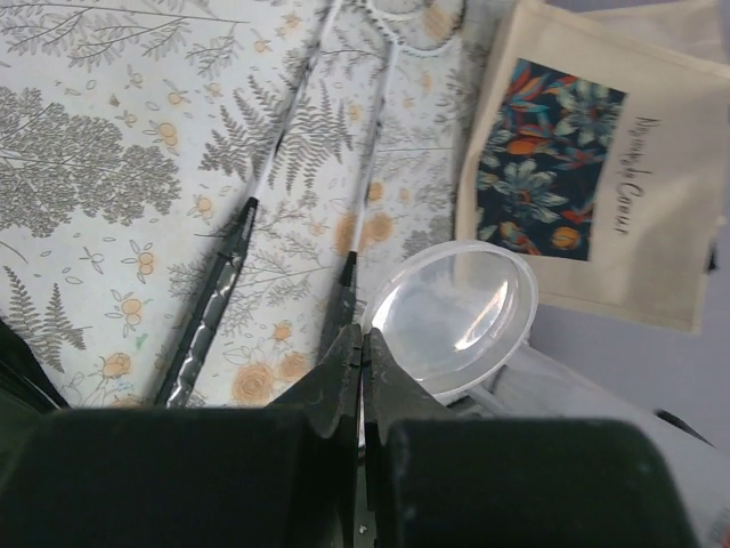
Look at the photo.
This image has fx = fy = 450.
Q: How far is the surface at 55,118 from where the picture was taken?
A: approximately 281 millimeters
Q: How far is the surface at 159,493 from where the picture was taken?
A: approximately 30 millimeters
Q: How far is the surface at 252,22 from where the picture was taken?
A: approximately 359 millimeters
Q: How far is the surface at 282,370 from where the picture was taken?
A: approximately 418 millimeters
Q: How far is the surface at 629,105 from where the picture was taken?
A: approximately 508 millimeters
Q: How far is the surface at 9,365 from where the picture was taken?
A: approximately 273 millimeters
